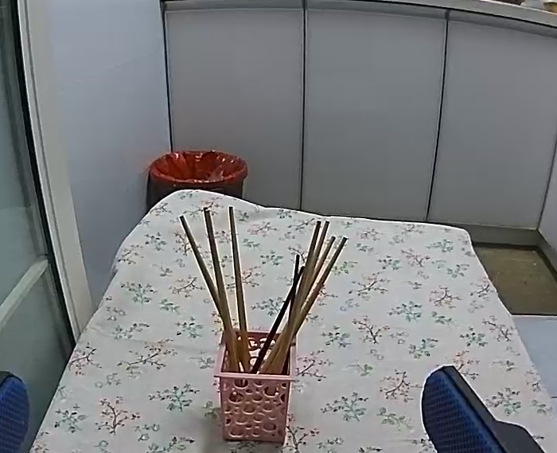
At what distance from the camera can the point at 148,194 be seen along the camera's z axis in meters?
1.285

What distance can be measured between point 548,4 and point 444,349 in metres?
1.380

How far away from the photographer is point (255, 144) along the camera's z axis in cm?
144.7

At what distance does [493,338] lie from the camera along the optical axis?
0.647 metres

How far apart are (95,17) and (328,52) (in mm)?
664

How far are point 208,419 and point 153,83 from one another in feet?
3.275

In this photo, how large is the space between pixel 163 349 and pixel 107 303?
116 millimetres

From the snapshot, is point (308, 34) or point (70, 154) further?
point (308, 34)

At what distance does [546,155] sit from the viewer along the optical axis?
137.0 centimetres

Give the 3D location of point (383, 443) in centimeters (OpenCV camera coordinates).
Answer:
(11.8, 23.4, 48.9)

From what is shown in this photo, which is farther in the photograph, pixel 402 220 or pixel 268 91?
pixel 402 220

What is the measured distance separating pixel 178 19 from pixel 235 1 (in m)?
0.171

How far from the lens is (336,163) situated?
1452 mm

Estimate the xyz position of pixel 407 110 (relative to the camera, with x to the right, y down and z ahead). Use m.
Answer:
(0.375, -0.334, 1.359)

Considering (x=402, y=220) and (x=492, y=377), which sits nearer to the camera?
(x=492, y=377)

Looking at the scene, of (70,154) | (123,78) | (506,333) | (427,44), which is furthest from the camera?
(427,44)

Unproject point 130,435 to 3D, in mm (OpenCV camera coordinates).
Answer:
(-158, 229, 483)

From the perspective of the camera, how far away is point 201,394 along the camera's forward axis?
1.810ft

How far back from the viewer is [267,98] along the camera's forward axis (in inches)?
54.34

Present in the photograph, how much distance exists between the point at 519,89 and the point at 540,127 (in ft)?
0.466

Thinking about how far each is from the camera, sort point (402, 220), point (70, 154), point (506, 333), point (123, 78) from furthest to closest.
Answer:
point (402, 220) > point (123, 78) > point (70, 154) > point (506, 333)

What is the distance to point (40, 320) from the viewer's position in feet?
1.821

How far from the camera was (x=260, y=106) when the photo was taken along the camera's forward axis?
139.5 centimetres
